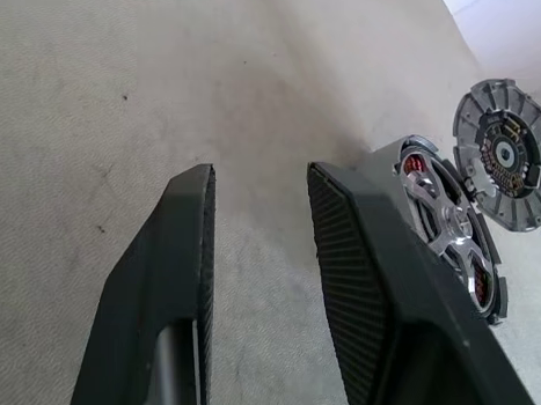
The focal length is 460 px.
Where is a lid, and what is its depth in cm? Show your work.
Location: (510, 164)
Edge pixels: (482, 82), (535, 227)
Span in pixels = √((535 - 482)² + (227 - 82)²) = 154 px
True span ≈ 7.8 cm
Depth = focal length · true span / span in pixels = 460 · 7.8 / 154 = 23.3 cm
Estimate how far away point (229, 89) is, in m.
0.211
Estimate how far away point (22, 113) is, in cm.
13.6
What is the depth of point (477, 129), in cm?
23.7
